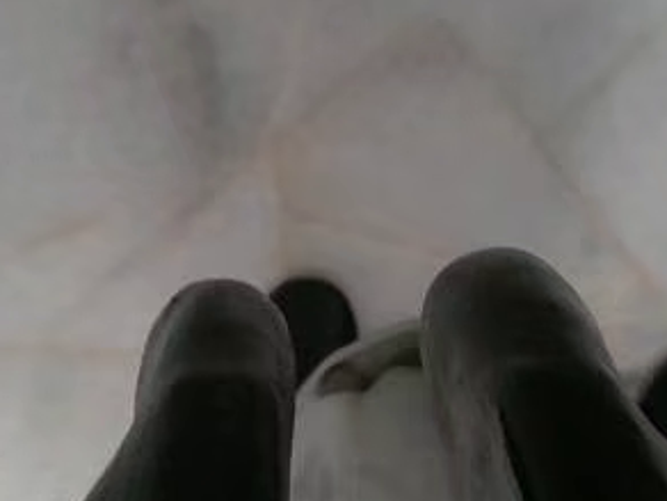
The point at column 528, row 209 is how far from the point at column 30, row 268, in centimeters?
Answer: Straight line: 32.8 cm.
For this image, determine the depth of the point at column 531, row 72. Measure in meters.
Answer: It's roughly 0.620 m from the lens.
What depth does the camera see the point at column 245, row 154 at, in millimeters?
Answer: About 607 mm from the camera.
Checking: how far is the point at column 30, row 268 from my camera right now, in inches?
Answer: I'd estimate 23.7 in.
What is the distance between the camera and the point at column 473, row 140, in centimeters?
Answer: It's about 61.9 cm away.
